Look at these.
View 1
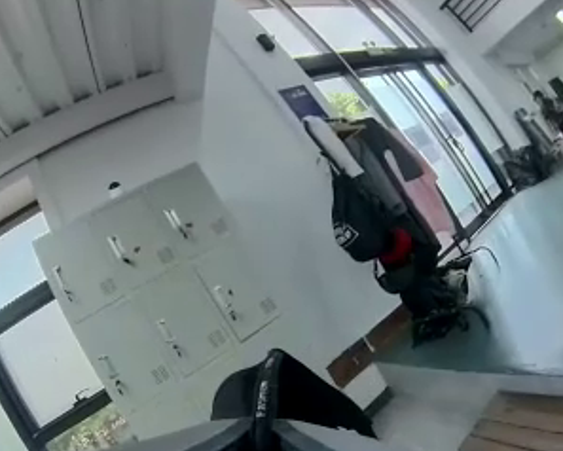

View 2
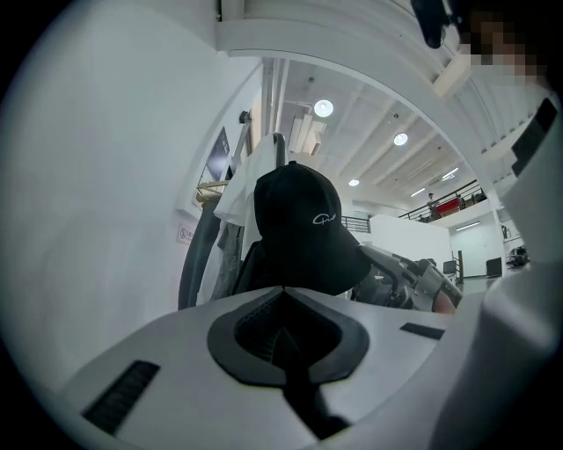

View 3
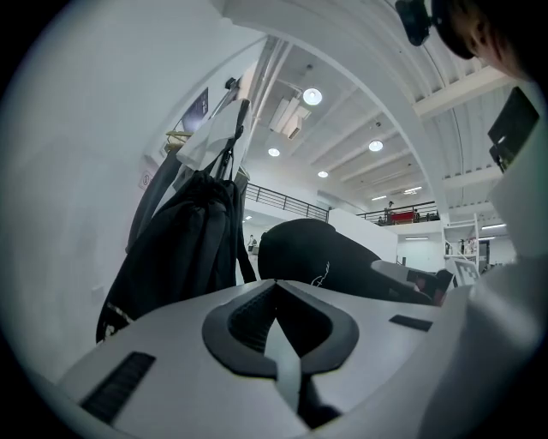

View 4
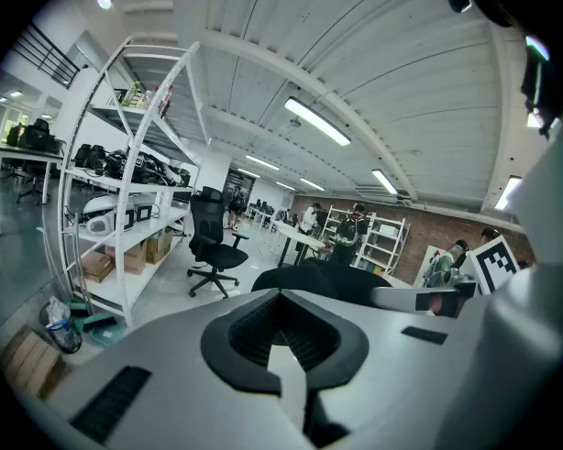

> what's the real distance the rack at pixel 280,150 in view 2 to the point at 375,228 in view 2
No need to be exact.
They're about 25 ft apart.
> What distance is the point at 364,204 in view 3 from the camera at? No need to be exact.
It's roughly 29 ft from the lens.
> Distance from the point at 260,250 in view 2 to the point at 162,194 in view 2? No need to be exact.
Approximately 2 ft.
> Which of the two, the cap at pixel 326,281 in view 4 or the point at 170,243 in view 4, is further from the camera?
I think the point at 170,243 in view 4.
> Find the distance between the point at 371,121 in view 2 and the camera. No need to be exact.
12 ft or so.
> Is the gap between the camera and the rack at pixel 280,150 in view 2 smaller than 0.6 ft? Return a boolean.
False
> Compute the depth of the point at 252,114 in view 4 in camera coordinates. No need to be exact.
Roughly 8 ft.
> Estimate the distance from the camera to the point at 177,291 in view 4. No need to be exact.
Close to 4 ft.
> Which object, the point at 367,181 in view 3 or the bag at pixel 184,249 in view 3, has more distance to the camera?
The point at 367,181 in view 3 lies farther out.
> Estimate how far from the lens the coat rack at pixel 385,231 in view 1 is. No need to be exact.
Somewhere near 5 ft.
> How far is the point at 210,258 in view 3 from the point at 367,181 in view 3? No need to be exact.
Looks like 32 ft.
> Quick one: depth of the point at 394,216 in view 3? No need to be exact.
Close to 18 ft.
